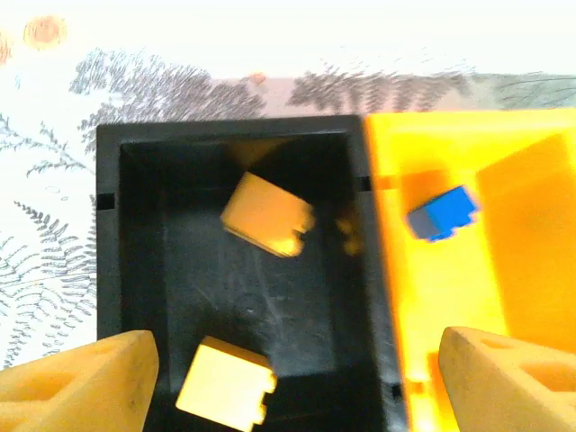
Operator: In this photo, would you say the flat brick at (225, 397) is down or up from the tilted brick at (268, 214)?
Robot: Down.
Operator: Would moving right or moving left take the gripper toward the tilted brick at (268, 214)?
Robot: Left.
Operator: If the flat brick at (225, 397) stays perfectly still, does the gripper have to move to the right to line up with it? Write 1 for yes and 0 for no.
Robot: 0
